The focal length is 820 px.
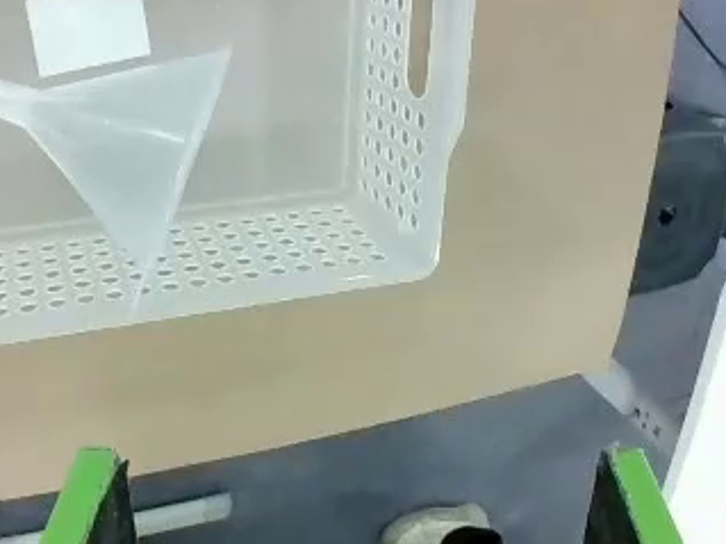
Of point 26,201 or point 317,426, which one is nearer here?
point 26,201

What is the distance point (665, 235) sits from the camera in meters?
1.323

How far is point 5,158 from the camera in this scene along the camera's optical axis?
34.7 centimetres

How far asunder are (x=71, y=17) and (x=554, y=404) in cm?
173.9

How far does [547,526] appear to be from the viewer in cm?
214.3

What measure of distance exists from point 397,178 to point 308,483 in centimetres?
141.5

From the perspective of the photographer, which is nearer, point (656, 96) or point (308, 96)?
point (308, 96)

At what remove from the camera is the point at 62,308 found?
321mm

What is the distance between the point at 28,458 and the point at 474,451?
1.554 metres

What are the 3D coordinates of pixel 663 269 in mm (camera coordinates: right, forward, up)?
(508, 1335, 2)

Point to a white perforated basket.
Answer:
(422, 37)

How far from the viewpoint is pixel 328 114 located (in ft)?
1.321

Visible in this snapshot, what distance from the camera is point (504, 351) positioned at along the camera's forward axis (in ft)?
1.730

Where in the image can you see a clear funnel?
(114, 137)

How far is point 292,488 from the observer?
66.67 inches

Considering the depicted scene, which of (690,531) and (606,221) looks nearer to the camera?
(606,221)

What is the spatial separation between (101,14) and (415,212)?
6.57 inches

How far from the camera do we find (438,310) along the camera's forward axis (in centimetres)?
49.0

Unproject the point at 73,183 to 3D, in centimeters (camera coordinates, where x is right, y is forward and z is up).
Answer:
(-13.1, 35.9, 4.0)
